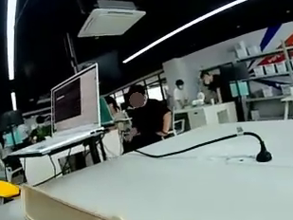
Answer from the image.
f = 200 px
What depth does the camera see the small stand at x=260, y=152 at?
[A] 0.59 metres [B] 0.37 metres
B
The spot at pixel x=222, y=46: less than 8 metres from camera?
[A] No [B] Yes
B
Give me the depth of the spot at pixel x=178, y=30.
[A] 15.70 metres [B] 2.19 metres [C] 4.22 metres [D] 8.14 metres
C
